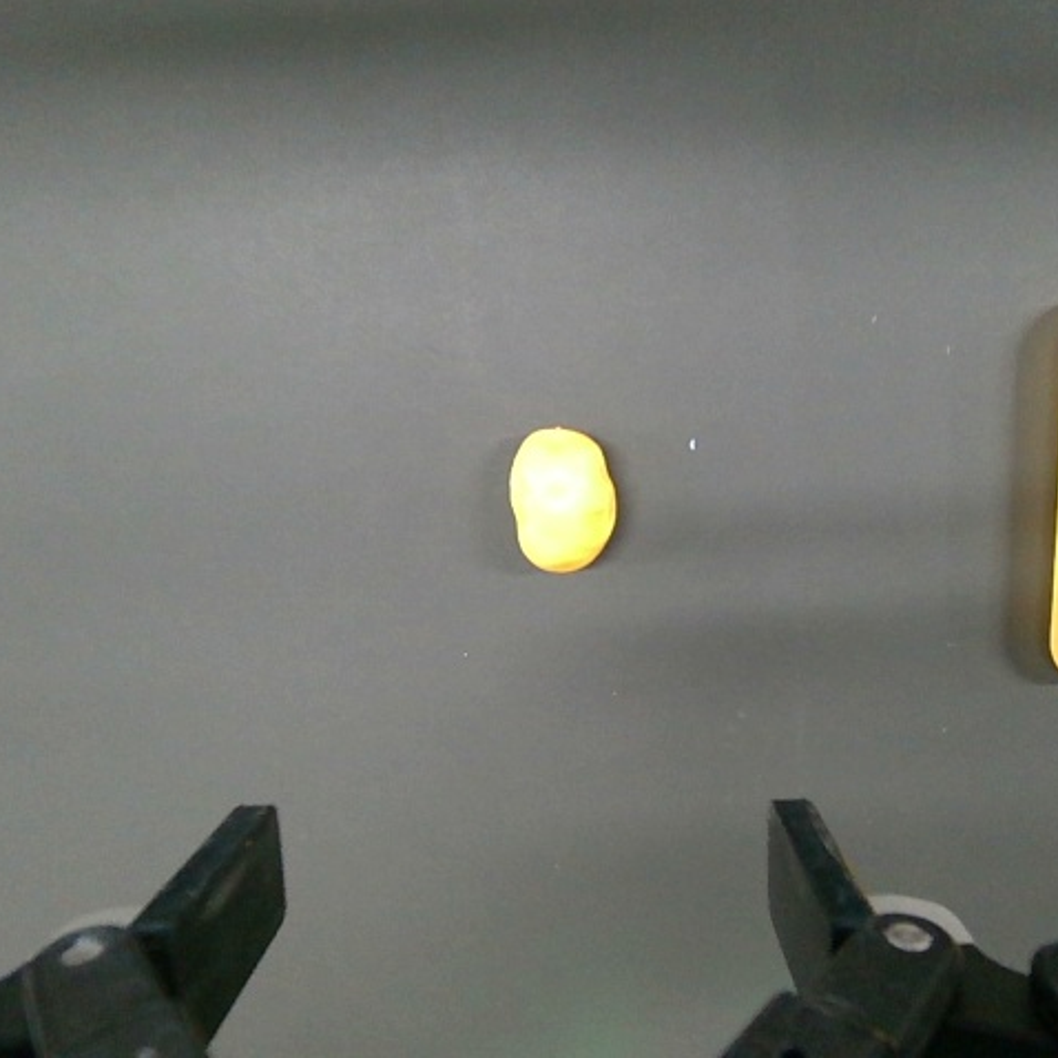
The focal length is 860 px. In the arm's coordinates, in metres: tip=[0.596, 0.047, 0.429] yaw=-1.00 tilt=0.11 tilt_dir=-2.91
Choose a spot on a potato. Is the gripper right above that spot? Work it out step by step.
Potato: pixel (563, 501)
Where the gripper would land: (589, 514)
Offset right in the image ~ -0.017 m
Offset up in the image ~ 0.009 m
Image right, in the arm's axes = (cos(yaw), sin(yaw)) = (cos(-1.00), sin(-1.00)) = (0.540, -0.841)
Image up, in the arm's axes = (-sin(yaw), cos(yaw)) = (0.841, 0.540)
Move = offset right * image right + offset up * image up = -0.017 * (0.540, -0.841) + 0.009 * (0.841, 0.540) = (-0.002, 0.019) m
Target = tip + move = (0.596, 0.047) + (-0.002, 0.019) = (0.594, 0.066) m
Length of the move = sqrt((-0.002)**2 + 0.019**2) = 0.019 m
Lined up (within 0.02 m)? 0.019 < 0.02, so yes
